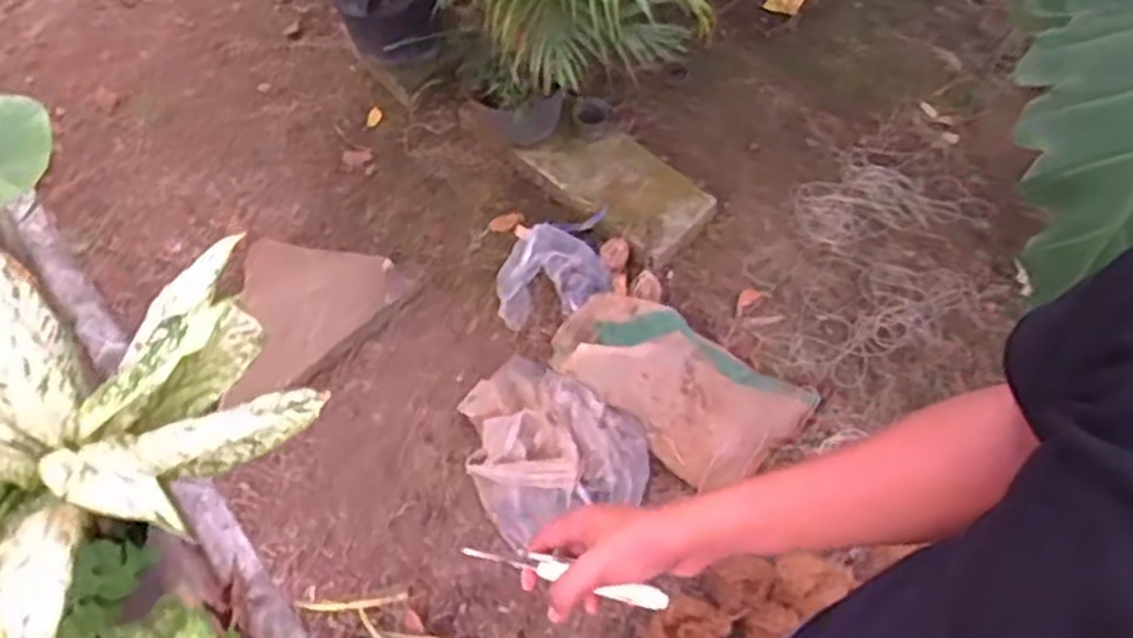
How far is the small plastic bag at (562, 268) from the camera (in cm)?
180.7
